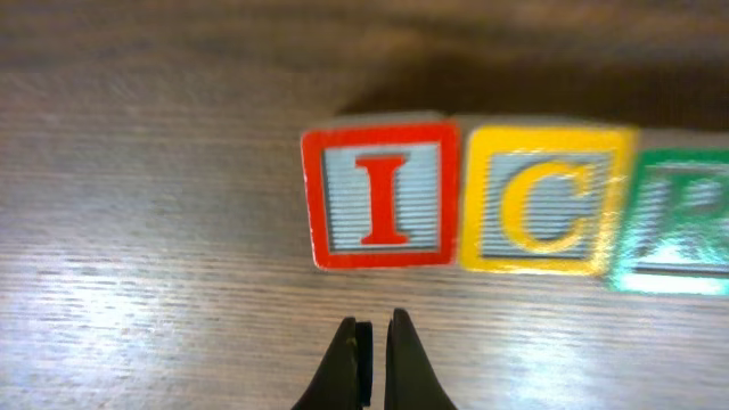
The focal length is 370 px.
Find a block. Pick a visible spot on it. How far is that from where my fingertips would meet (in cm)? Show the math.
Where the fingertips would meet: pixel (361, 336), depth ≈ 9.5 cm
Block: pixel (548, 171), depth ≈ 7.0 cm
Forward = object depth − fingertip depth = 7.0 − 9.5 = -2.5 cm
Right of the fingertips ≈ 3.6 cm
Down from the fingertips ≈ -4.0 cm
Straight-line distance = √(forward² + right² + down²) = √((-2.5)² + 3.6² + (-4.0)²) = 5.9 cm
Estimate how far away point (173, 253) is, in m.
0.113
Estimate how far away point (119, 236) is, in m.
0.113
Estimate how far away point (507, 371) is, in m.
0.117
